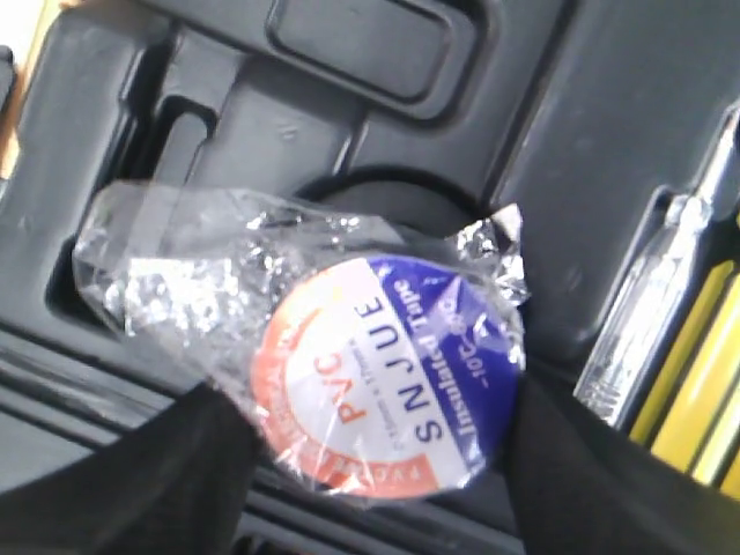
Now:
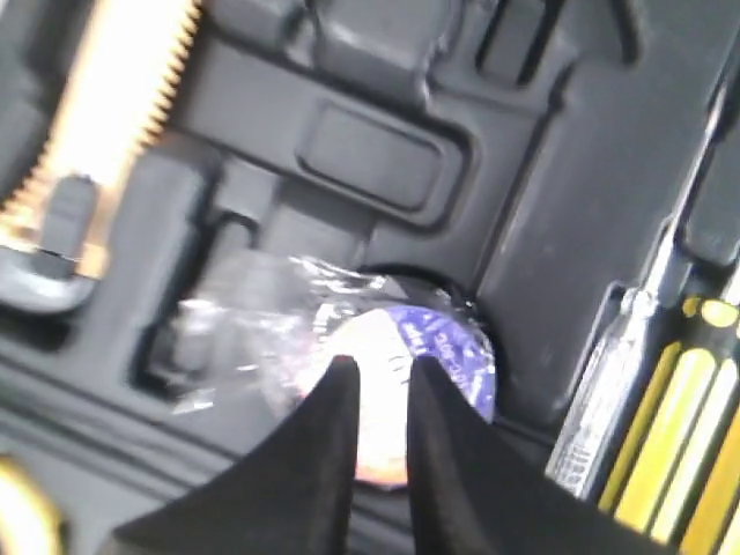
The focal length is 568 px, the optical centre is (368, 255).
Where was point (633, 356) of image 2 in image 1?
[678, 277]
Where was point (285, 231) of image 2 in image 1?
[249, 121]
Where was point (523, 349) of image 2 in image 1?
[545, 270]
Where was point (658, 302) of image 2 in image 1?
[712, 212]
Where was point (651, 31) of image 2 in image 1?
out of view
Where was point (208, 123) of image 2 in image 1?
out of view
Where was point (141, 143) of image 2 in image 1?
[64, 6]
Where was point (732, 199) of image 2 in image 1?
out of view
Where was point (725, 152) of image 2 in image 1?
out of view
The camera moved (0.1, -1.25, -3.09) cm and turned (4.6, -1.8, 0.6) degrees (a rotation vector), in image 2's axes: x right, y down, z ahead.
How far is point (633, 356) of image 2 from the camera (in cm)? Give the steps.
Match in image 1: (678, 277)
Lens distortion: small
With the camera's turn undone = (678, 277) rotated by (-4.6, 1.8, -0.6) degrees = (704, 320)
Shift in x = 704 − 633 = 71 px
Pixels from centre = 704 − 368 = 336 px
Depth = (focal length × move right − pixels from centre × move ahead) ÷ shift = (568 × 0.1 − 336 × (-3.09)) ÷ 71 = (56.8 − (-1038.24)) ÷ 71 = 1095.04 ÷ 71 = 15.4 cm
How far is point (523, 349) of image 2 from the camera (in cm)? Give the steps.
Match in image 1: (545, 270)
Lens distortion: small
With the camera's turn undone = (545, 270) rotated by (-4.6, 1.8, -0.6) degrees = (566, 314)
Shift in x = 566 − 523 = 43 px
Pixels from centre = 566 − 368 = 198 px
Depth = (focal length × move right − pixels from centre × move ahead) ÷ shift = (568 × 0.1 − 198 × (-3.09)) ÷ 43 = (56.8 − (-611.82)) ÷ 43 = 668.62 ÷ 43 = 15.5 cm
